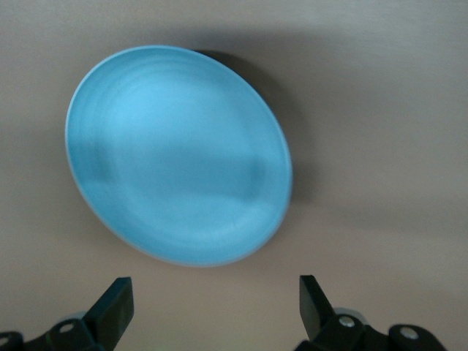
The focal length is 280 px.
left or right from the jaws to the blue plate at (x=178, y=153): Left.
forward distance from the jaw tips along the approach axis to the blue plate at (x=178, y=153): 10 cm.
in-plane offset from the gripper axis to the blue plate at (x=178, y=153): Left 4 cm / up 7 cm.
